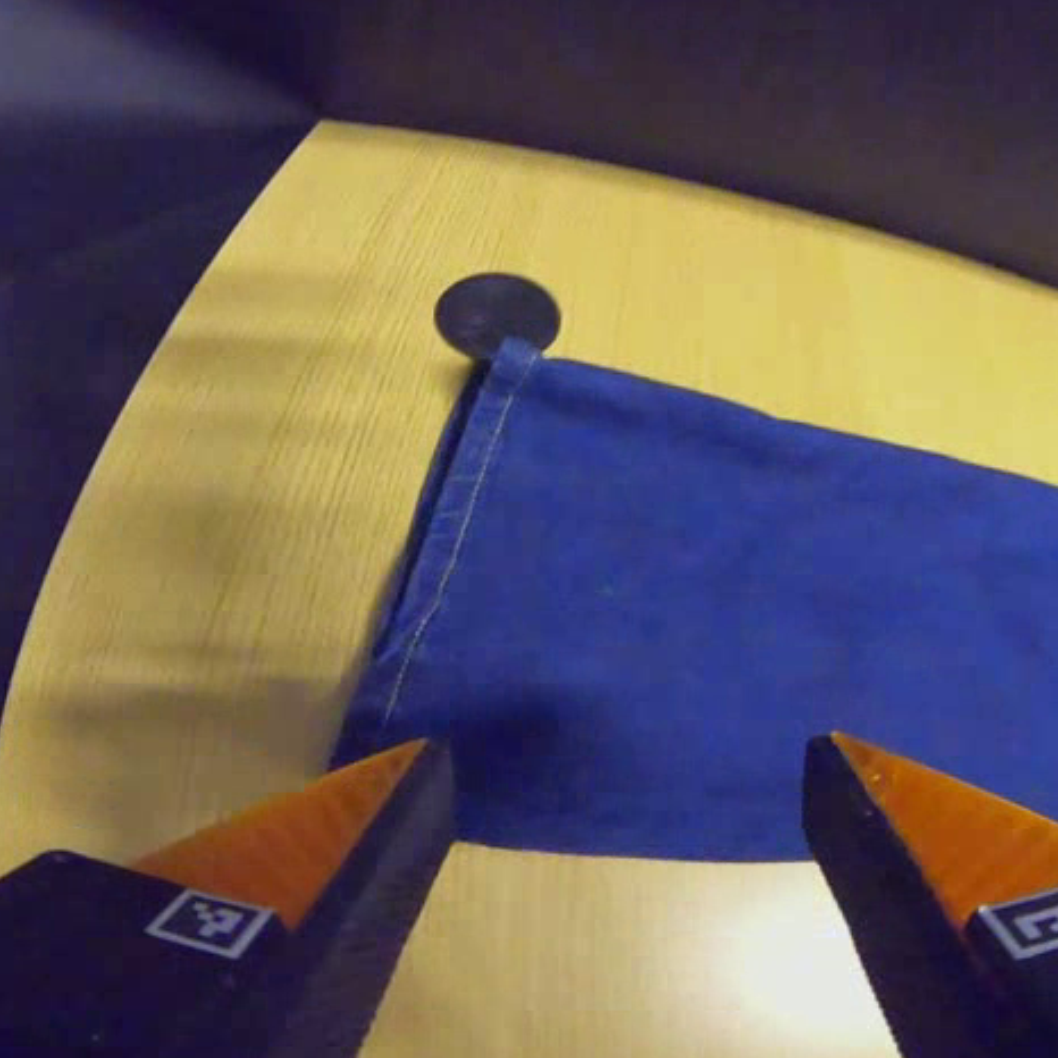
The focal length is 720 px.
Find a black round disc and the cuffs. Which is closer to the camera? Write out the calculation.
Black round disc: at (496, 314), depth: about 30.3 cm
Cuffs: at (450, 525), depth: about 24.9 cm
Depths: 24.9 < 30.3
Answer: cuffs
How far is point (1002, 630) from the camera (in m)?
0.27
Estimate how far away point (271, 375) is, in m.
0.27
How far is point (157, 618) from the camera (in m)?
0.21
